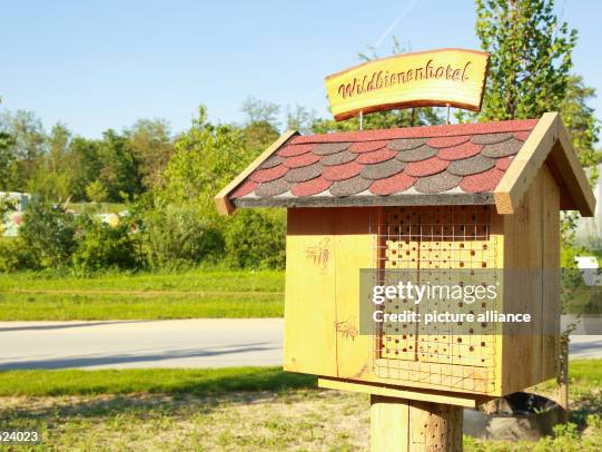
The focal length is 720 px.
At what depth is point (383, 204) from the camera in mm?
3072

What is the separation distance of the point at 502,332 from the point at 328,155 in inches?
47.8

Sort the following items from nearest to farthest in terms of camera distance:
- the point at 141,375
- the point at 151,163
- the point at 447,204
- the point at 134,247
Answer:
the point at 447,204 → the point at 141,375 → the point at 134,247 → the point at 151,163

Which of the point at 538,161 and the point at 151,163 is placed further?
the point at 151,163

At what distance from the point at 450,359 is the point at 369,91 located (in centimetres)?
147

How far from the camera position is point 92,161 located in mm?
61588

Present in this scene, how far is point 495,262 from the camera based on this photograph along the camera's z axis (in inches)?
119

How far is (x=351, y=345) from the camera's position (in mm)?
3395

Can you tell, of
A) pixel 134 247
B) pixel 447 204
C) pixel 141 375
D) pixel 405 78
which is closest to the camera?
pixel 447 204

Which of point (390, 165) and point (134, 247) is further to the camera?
point (134, 247)

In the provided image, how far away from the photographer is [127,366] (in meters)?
9.50

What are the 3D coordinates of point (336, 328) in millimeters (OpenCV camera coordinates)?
(170, 492, 3438)

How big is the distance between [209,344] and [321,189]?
824 cm

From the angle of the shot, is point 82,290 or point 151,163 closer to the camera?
point 82,290

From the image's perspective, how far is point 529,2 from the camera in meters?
6.68

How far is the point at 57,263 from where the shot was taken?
19131 mm

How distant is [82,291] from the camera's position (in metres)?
16.0

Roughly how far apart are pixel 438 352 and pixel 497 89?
13.4 ft

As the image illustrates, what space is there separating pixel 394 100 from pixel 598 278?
1316 cm

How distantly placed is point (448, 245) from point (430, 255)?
104 mm

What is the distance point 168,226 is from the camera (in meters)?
19.9

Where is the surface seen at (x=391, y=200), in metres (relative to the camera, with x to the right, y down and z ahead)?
(0.38, -0.11, 3.04)

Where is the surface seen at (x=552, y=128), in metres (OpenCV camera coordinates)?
(1.10, -0.42, 3.14)
